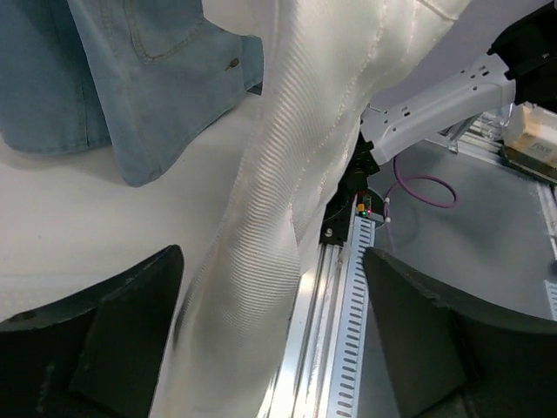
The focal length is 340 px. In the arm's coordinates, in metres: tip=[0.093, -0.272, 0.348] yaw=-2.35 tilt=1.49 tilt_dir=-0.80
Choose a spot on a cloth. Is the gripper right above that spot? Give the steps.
Cloth: at (134, 74)
Spot straight below the gripper: (219, 384)
Gap right in the picture ~ -0.158 m
Gap up in the picture ~ 0.328 m
Picture right, in the arm's axes = (cos(yaw), sin(yaw)) = (cos(-2.35), sin(-2.35)) = (-0.703, -0.711)
Picture up, in the arm's axes = (-sin(yaw), cos(yaw)) = (0.711, -0.703)
Move = gap right * picture right + gap up * picture up = -0.158 * (-0.703, -0.711) + 0.328 * (0.711, -0.703) = (0.344, -0.118) m
New position = tip + move = (0.093, -0.272) + (0.344, -0.118) = (0.437, -0.390) m
Distance to move = sqrt(0.344**2 + (-0.118)**2) = 0.364 m
Lined up (within 0.02 m)? 0.364 >= 0.02, so no
